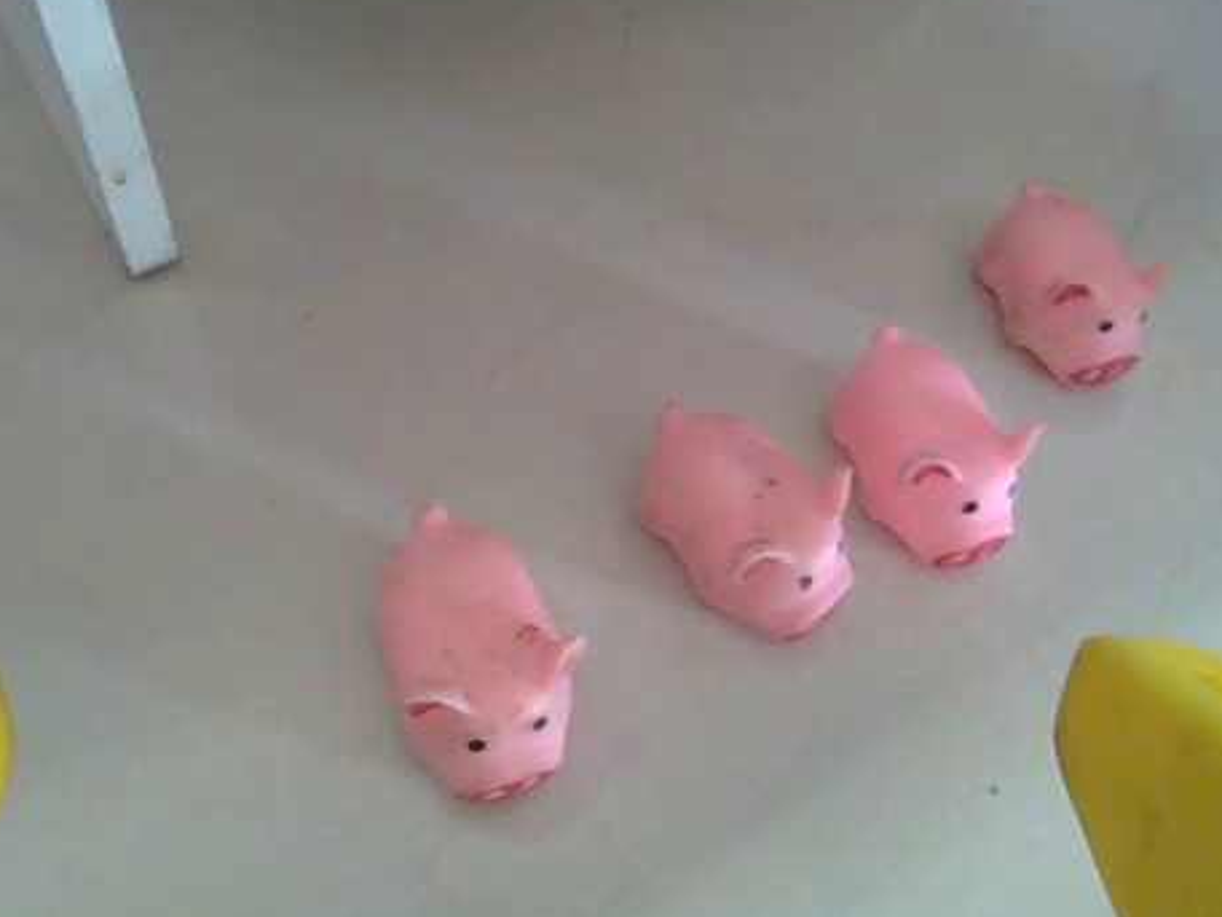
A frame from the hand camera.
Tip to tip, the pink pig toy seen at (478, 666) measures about 4.6cm.
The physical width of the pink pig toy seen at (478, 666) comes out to 3.1cm.
